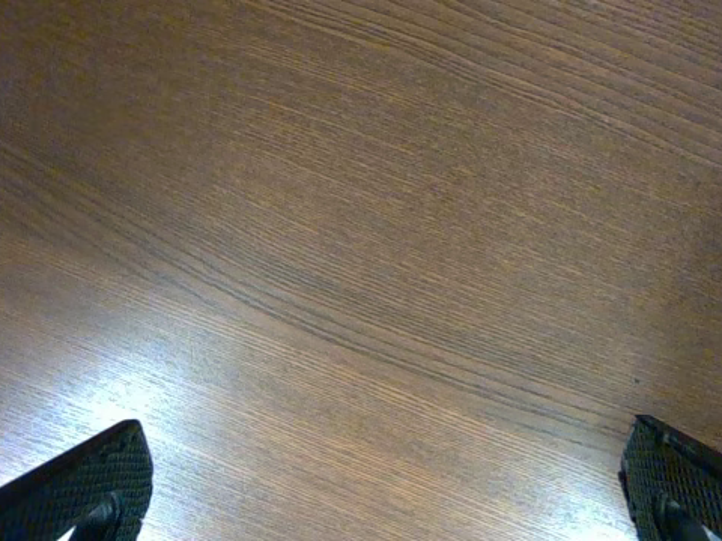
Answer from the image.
### I need to know if point column 707, row 160 is closer than 10 centimeters to the camera. Return a boolean.
False

### Tell me the distance between the camera and point column 154, row 397. Reply in plain English.
The camera sees point column 154, row 397 at a depth of 32.4 centimeters.

### Guess how far point column 676, row 263 is from the lens. Reply in plain English.
Relative to the camera, point column 676, row 263 sits at a depth of 24.8 centimeters.

### Say the depth of point column 327, row 241. Reply in plain English.
The z-distance from the camera to point column 327, row 241 is 28.2 centimeters.

### Say the depth of point column 567, row 344. Reply in plain English.
The photo places point column 567, row 344 at a depth of 26.7 centimeters.

### From this vantage point, how far off is point column 306, row 208? Reply in plain English.
In camera coordinates, point column 306, row 208 has a depth of 28.1 centimeters.

### How far does the camera sit from point column 112, row 313? Reply in plain English.
The camera is separated from point column 112, row 313 by 31.7 centimeters.

### what's the real distance point column 112, row 313 to point column 676, row 263
Reply in plain English.
The distance from point column 112, row 313 to point column 676, row 263 is 33.3 centimeters.

